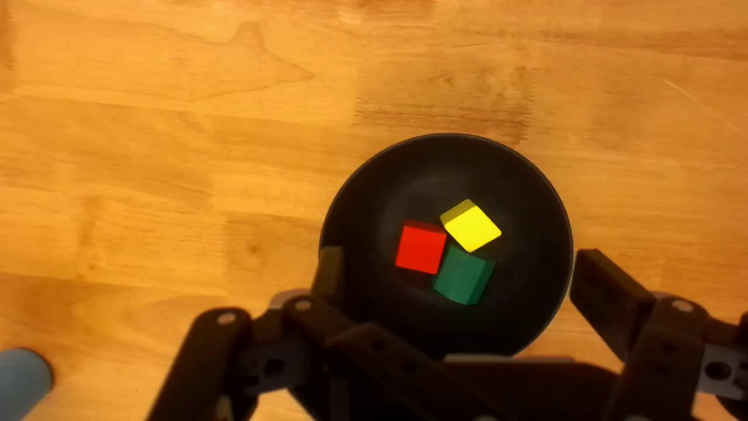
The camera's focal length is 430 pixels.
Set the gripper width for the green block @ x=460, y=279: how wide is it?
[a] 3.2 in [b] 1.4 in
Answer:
[b] 1.4 in
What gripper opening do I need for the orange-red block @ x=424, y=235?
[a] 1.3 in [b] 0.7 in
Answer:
[a] 1.3 in
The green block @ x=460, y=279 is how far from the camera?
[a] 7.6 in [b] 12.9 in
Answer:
[b] 12.9 in
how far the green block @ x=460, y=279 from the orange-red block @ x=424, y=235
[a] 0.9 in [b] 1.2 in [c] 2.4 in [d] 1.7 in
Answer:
[d] 1.7 in
